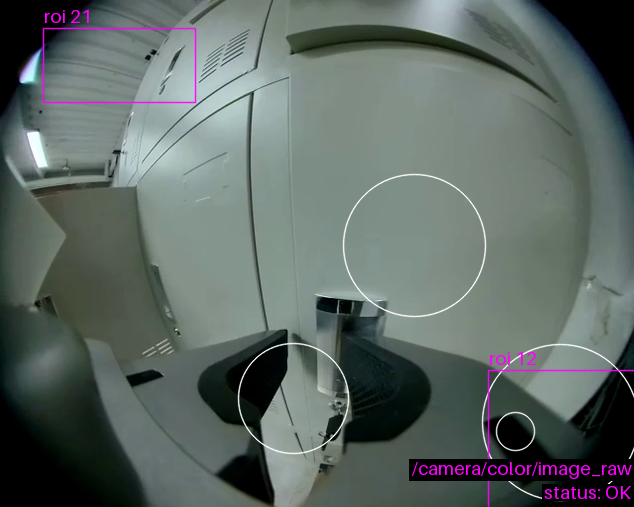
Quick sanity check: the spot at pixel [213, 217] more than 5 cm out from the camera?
Yes.
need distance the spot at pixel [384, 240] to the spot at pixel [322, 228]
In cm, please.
~3.3 cm.
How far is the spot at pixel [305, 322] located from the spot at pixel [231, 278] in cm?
~6.8 cm.
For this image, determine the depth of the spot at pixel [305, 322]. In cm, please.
~9.8 cm.
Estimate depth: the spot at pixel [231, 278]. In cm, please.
~11.1 cm.
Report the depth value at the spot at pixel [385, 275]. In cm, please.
~7.5 cm.
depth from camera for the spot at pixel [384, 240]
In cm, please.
~7.1 cm.
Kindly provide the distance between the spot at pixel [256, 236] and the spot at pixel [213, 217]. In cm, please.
~4.6 cm.
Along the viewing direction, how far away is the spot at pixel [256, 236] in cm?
~9.4 cm.
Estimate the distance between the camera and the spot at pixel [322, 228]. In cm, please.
~8.0 cm.
